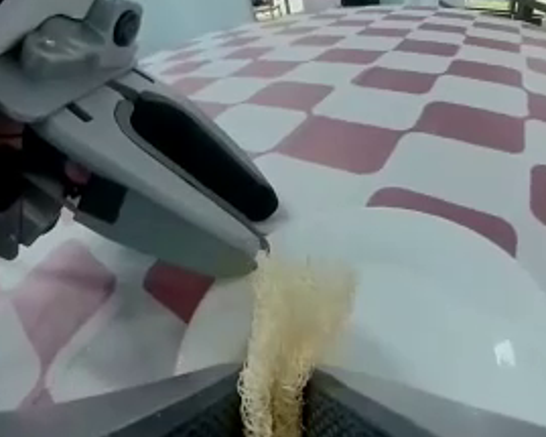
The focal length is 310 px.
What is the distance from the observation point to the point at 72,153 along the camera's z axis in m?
0.091

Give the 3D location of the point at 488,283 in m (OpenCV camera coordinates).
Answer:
(0.098, 0.030, 0.121)

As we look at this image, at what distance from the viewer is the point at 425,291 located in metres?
0.126

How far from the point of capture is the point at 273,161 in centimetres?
22.6

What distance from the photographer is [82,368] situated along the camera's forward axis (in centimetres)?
13.2

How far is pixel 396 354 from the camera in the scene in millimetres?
111

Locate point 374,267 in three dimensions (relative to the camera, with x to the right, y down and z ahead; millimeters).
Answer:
(48, 23, 140)

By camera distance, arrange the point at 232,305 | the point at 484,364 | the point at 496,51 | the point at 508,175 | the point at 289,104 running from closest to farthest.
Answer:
the point at 484,364 → the point at 232,305 → the point at 508,175 → the point at 289,104 → the point at 496,51

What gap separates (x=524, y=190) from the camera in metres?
0.159

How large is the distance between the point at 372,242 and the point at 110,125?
129 mm

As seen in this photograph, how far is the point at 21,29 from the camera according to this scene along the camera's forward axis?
7.5cm

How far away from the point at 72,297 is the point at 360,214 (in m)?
0.177

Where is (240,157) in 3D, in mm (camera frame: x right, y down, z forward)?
(-19, -35, 171)

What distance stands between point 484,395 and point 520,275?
0.063m

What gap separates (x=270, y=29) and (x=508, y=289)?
2.185 ft

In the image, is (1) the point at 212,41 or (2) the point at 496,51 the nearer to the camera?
(2) the point at 496,51

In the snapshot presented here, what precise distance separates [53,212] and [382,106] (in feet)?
0.865

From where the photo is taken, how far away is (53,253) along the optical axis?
19.9 centimetres

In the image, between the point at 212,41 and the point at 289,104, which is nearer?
the point at 289,104

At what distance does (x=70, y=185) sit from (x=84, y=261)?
0.333ft

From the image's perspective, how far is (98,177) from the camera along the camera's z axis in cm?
9.9

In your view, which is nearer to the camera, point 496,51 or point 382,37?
point 496,51

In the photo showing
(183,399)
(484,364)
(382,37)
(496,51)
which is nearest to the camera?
(183,399)
